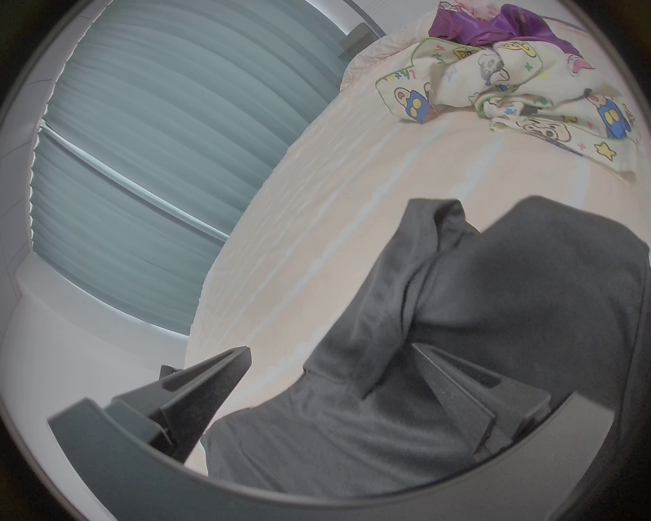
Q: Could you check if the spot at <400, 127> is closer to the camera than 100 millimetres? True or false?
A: False
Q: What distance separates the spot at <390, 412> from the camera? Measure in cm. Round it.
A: ~8 centimetres
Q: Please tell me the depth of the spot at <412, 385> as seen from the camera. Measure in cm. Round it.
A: ~8 centimetres
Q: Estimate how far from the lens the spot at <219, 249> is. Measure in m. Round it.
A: ~1.36 metres
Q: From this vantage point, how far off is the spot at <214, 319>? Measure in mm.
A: ~477 millimetres
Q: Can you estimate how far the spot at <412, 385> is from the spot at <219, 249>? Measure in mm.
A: ~1604 millimetres
